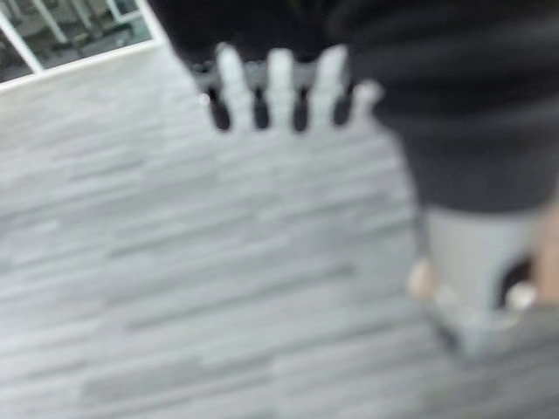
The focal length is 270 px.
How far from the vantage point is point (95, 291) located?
0.60 m

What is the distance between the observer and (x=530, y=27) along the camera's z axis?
7.9cm

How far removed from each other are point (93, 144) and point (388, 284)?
1.10 metres

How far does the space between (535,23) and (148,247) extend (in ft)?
2.33

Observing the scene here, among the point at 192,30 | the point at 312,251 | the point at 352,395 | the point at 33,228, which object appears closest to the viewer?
the point at 192,30

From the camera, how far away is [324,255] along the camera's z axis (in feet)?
1.79

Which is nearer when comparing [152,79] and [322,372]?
[322,372]

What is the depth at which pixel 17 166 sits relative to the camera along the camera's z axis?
3.288ft

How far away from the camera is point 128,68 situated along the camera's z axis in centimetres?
149.0

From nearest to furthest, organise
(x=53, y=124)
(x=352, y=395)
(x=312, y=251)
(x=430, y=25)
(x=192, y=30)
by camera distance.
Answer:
1. (x=430, y=25)
2. (x=192, y=30)
3. (x=352, y=395)
4. (x=312, y=251)
5. (x=53, y=124)

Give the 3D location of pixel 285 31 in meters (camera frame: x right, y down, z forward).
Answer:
(0.000, -0.068, 0.096)

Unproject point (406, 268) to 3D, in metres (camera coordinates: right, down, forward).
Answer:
(0.218, 0.077, 0.494)

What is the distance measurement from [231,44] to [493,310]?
19.7 cm

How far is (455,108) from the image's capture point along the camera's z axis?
70mm

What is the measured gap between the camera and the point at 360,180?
0.67 m

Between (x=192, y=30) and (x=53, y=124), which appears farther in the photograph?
(x=53, y=124)

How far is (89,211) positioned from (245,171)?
0.46m

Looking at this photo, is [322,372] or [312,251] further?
[312,251]

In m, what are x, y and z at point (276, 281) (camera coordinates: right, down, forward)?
(-0.017, 0.109, 0.529)

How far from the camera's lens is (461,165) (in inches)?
4.39

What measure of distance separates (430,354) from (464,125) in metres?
0.42

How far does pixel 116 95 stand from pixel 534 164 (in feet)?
5.15

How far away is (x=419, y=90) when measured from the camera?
0.07 m
